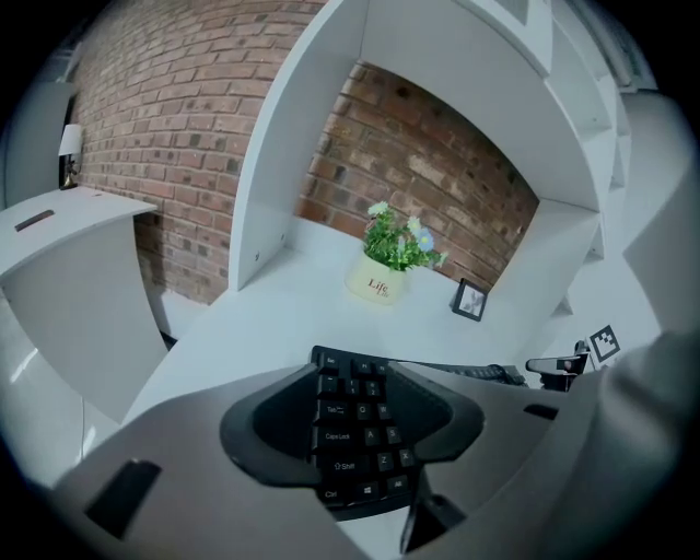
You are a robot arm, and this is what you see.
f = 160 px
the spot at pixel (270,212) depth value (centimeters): 23
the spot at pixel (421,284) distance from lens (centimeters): 47
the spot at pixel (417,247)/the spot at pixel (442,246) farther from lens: spot at pixel (442,246)
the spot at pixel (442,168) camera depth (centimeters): 39
